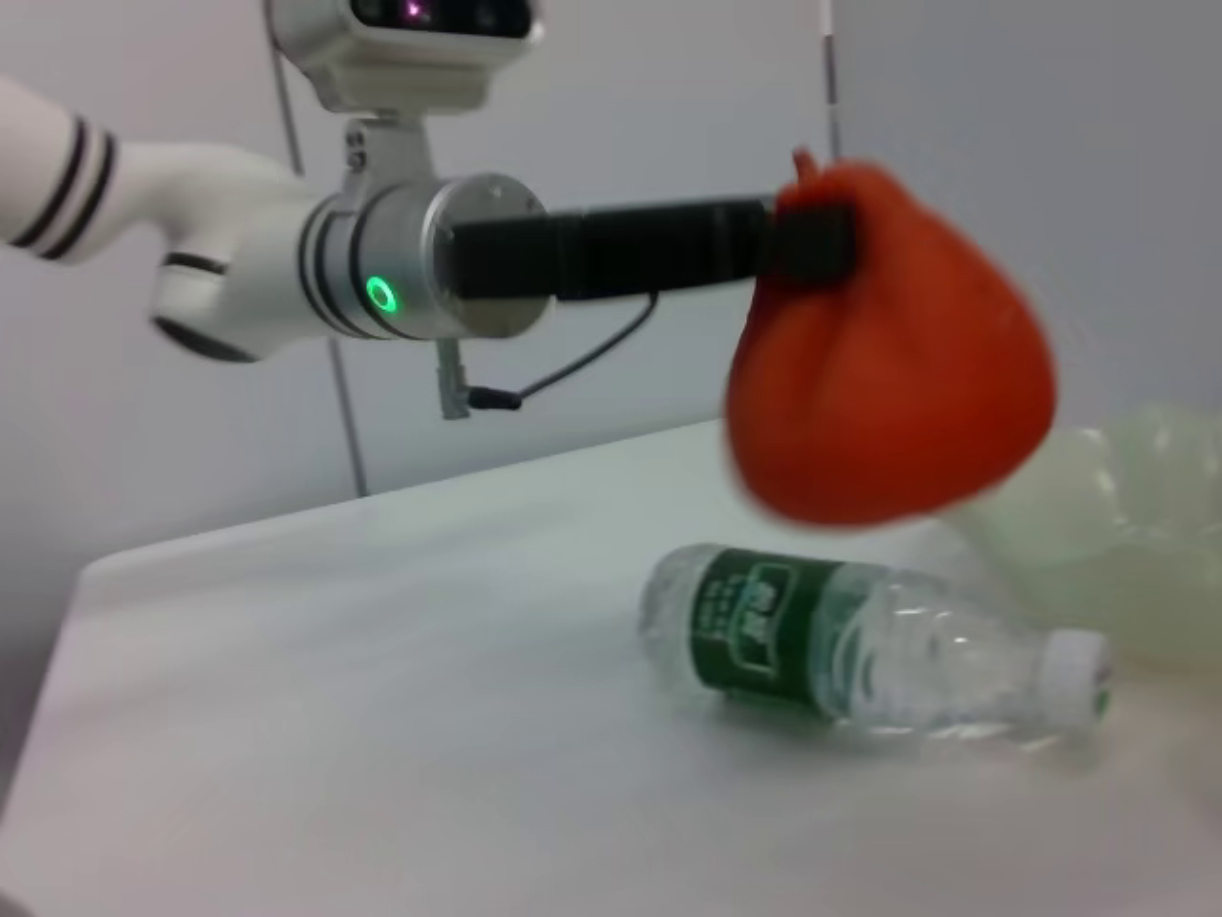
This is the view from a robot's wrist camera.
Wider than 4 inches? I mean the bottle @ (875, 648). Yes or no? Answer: no
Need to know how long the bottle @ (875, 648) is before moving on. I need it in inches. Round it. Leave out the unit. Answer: 7
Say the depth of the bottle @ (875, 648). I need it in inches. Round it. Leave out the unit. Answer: 16
